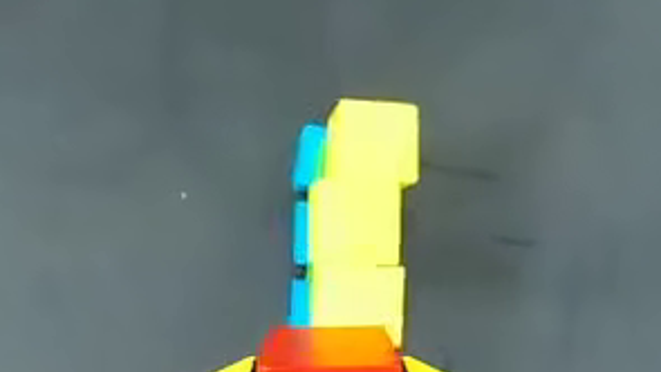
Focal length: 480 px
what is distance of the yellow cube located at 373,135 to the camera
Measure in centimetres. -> Somewhere near 17.1 centimetres.
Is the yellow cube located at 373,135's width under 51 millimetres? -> Yes
